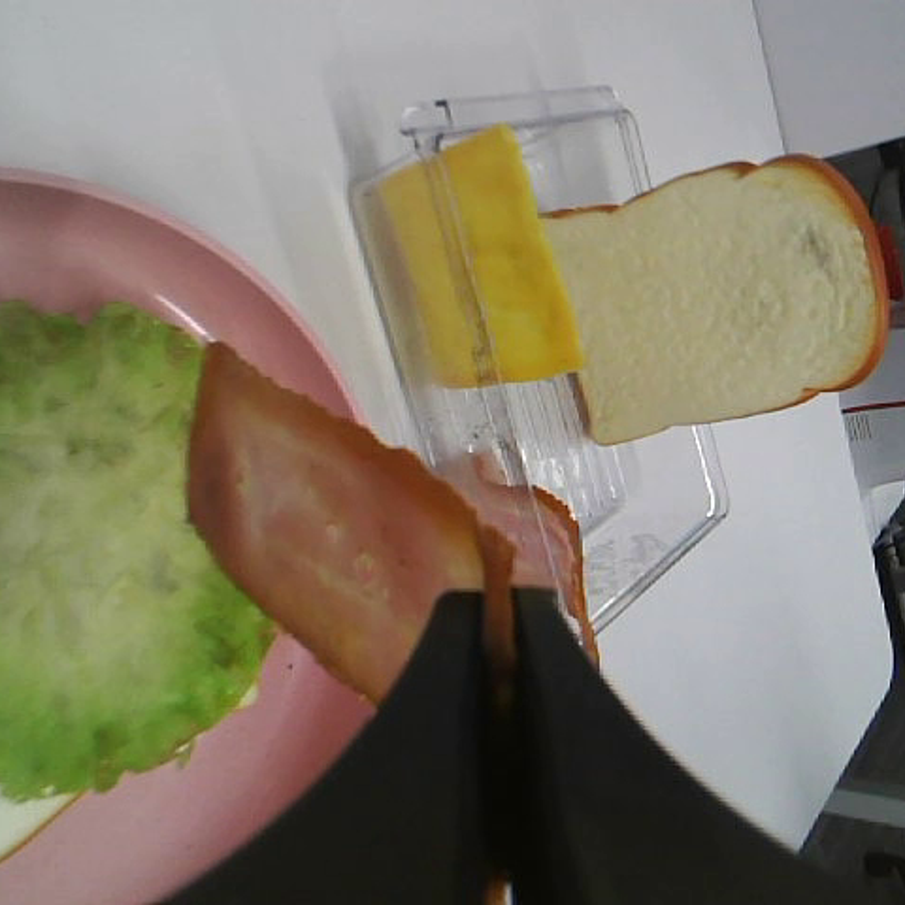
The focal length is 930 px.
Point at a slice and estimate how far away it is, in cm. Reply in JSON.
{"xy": [728, 291], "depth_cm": 37.6}
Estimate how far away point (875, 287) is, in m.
0.355
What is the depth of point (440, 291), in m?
0.324
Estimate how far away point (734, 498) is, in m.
0.545
